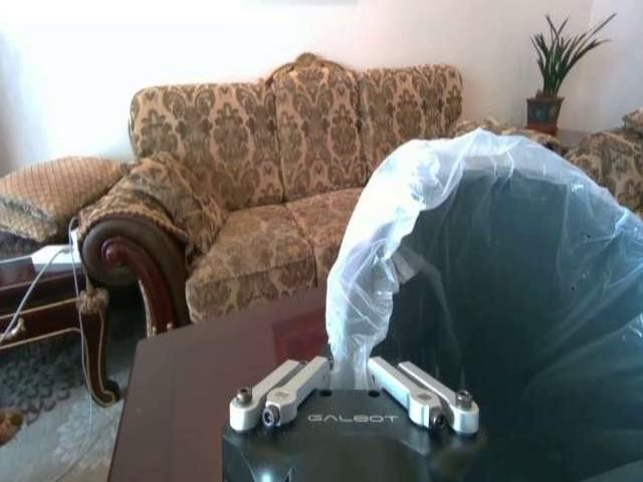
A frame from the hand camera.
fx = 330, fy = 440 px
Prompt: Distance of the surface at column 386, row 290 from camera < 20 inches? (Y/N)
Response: Y.

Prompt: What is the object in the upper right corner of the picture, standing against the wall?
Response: A potted plant.

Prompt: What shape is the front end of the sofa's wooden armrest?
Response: The front end of the armrest is curled into a rounded scroll.

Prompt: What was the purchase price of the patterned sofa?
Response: The photo does not show what the sofa cost, so its price cannot be determined.

